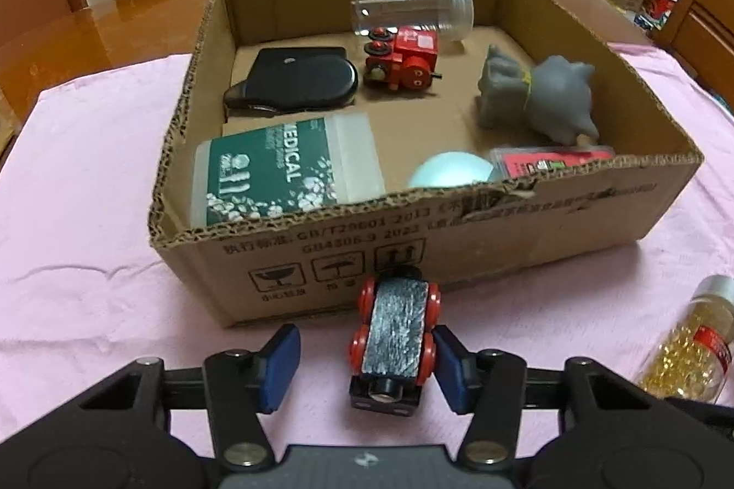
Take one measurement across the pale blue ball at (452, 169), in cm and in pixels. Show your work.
Physical span: about 4.1 cm
Endpoints: (414, 171), (494, 167)
Span in pixels = sqrt((494 - 414)^2 + (171 - 167)^2) = 80 px
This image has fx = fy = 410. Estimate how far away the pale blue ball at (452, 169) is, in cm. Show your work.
Depth = focal length * physical span / span in pixels = 410 * 4.1 / 80 = 21.0 cm
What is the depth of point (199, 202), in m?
0.162
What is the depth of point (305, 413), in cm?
16.6
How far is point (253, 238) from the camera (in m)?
0.130
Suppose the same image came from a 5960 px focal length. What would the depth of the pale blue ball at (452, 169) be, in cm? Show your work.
Depth = focal length * physical span / span in pixels = 5960 * 4.1 / 80 = 305.4 cm
